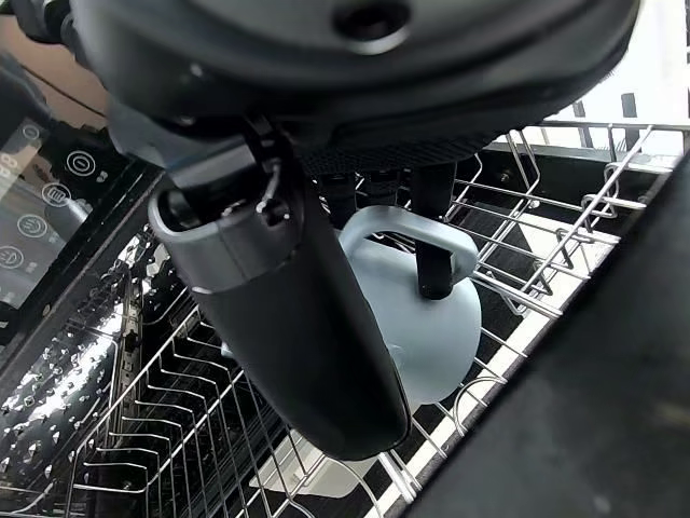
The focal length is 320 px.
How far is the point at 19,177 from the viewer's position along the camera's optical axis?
0.17 meters

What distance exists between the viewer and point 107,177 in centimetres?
19.2

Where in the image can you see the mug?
(432,314)

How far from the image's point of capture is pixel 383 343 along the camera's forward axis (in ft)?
0.28

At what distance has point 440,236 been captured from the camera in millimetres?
130

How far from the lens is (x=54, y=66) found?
0.16m

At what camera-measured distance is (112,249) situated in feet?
0.68

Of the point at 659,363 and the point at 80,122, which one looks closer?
the point at 659,363

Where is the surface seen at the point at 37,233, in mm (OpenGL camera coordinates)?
(-177, 20, -185)

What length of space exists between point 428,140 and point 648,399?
5.1 centimetres

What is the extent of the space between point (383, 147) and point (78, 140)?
0.20 metres

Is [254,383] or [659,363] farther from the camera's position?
[254,383]

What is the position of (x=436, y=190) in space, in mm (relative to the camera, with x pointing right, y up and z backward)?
(36, 30, -126)

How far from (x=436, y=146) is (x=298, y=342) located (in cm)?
4.8

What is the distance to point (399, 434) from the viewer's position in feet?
0.32

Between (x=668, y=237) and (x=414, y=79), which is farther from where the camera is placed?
(x=668, y=237)

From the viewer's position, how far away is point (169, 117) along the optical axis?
4.9cm
